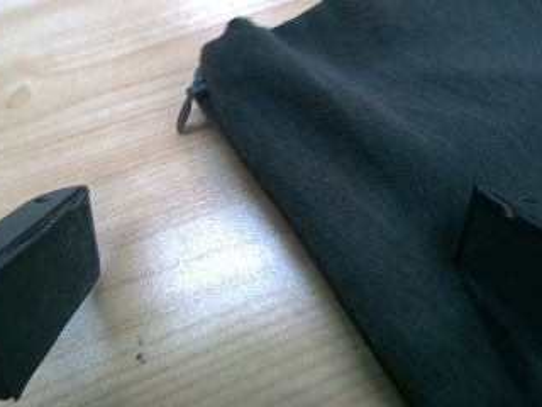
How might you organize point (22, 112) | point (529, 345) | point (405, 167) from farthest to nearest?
point (22, 112) → point (405, 167) → point (529, 345)

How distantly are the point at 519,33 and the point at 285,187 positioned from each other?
0.094 metres

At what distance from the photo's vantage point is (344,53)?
0.116 m

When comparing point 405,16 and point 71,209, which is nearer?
point 71,209

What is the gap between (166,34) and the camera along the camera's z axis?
0.128 metres

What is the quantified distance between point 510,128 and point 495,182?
19 millimetres

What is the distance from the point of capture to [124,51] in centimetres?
12.5

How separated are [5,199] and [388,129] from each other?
110mm

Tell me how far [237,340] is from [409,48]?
3.97 inches

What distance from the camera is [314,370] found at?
0.091 meters

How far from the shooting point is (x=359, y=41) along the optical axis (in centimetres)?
11.7

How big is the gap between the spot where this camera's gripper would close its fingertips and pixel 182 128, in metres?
0.041

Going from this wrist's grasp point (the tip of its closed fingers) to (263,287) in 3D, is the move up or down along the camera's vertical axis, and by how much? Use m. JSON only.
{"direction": "down", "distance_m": 0.020}

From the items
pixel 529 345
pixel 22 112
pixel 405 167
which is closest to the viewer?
pixel 529 345

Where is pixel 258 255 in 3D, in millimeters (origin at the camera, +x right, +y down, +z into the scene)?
(-4, 14, 101)

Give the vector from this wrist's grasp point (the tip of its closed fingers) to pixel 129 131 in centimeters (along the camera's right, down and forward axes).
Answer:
(-4.9, -2.5, 0.1)

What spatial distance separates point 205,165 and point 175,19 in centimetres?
6.0

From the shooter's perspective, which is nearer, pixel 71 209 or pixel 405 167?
pixel 71 209

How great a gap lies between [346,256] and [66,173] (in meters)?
0.084

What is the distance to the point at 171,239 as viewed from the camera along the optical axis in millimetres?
102

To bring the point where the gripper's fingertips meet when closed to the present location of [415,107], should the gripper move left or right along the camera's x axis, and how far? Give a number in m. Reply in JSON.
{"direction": "right", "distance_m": 0.036}

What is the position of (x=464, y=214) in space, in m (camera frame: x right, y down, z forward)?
(0.046, 0.003, 0.089)

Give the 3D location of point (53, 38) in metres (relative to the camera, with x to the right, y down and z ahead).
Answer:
(-0.077, -0.059, 0.126)

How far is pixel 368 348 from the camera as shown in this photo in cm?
9.3

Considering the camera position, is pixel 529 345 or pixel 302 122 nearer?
pixel 529 345

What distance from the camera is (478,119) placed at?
0.337 feet

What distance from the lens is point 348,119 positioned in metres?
0.096
